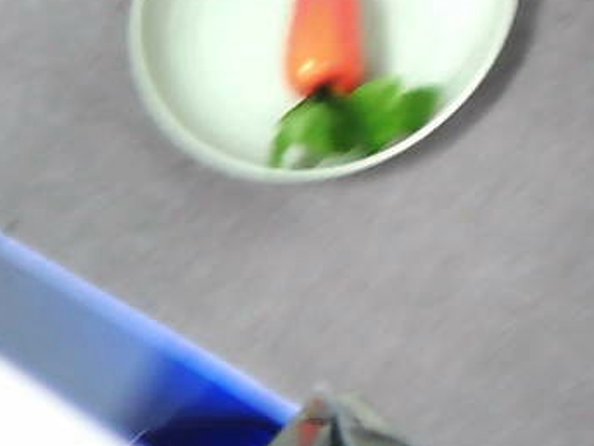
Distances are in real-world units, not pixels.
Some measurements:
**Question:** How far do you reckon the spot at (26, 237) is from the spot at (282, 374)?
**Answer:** 0.161 meters

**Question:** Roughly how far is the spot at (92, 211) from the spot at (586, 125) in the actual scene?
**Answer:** 0.254 meters

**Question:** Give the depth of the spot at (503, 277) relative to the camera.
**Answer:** 0.353 meters

